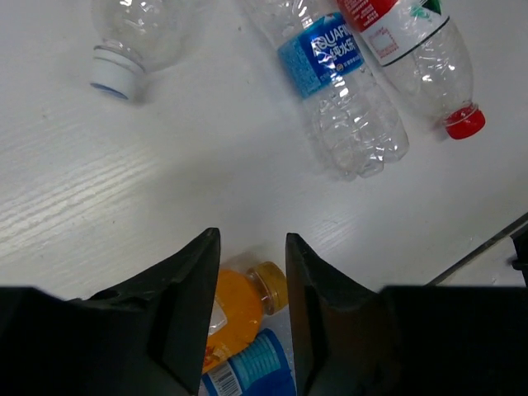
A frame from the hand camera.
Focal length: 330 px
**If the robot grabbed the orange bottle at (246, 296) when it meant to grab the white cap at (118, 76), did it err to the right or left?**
right

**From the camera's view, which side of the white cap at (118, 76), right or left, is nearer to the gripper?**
right

